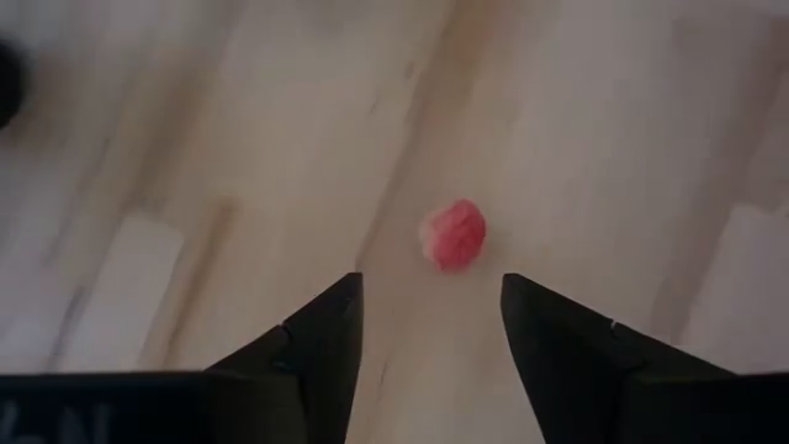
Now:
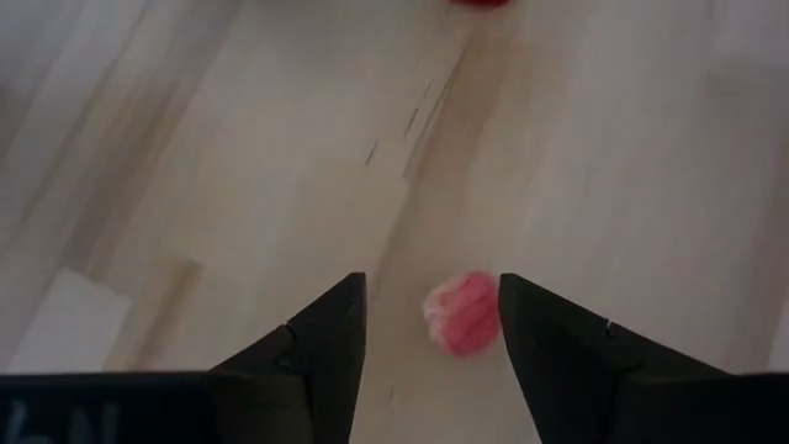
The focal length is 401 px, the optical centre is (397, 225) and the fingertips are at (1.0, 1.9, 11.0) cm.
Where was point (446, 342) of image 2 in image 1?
[436, 257]
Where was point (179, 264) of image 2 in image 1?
[222, 200]
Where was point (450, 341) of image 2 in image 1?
[439, 256]
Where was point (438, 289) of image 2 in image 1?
[431, 215]
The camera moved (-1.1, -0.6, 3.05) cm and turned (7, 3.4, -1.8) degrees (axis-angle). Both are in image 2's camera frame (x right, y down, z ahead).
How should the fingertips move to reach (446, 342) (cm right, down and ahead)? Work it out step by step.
Same point in image 1: (436, 257)
Lens distortion: small
Corrected for the turn = (436, 257) rotated by (-7, -3.4, 1.8) degrees = (411, 308)
Shift in x = 411 - 446 = -35 px
Pixels from centre = 411 - 397 = 14 px
Depth = (focal length · move right - pixels from centre · move ahead) / shift = (401 · (-1.1) - 14 · 3.05) / (-35) = (-441.1 - 42.7) / (-35) = -483.8 / (-35) = 13.8 cm
Right of the camera = (x - centre x) · depth / focal length = (446 - 397) · 13.8 / 401 = 1.7 cm
Down from the camera = (y - centre y) · depth / focal length = (342 - 225) · 13.8 / 401 = 4.0 cm
Offset = (right, down, depth) - fingertips = (1.7, 4.0, 13.8) - (1.0, 1.9, 11.0) = (0.7, 2.1, 2.8) cm
Between the fingers? no
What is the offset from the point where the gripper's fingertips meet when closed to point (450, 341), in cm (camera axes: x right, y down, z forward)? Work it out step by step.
Same point in image 1: (439, 256)
Lens distortion: small
Corrected for the turn = (439, 256) rotated by (-7, -3.4, 1.8) degrees = (414, 307)
Shift in x = 414 - 450 = -36 px
Pixels from centre = 414 - 397 = 17 px
Depth = (focal length · move right - pixels from centre · move ahead) / shift = (401 · (-1.1) - 17 · 3.05) / (-36) = (-441.1 - 51.85) / (-36) = -492.95 / (-36) = 13.7 cm
Right of the camera = (x - centre x) · depth / focal length = (450 - 397) · 13.7 / 401 = 1.8 cm
Down from the camera = (y - centre y) · depth / focal length = (341 - 225) · 13.7 / 401 = 4.0 cm
Offset = (right, down, depth) - fingertips = (1.8, 4.0, 13.7) - (1.0, 1.9, 11.0) = (0.8, 2.1, 2.7) cm
Between the fingers? no
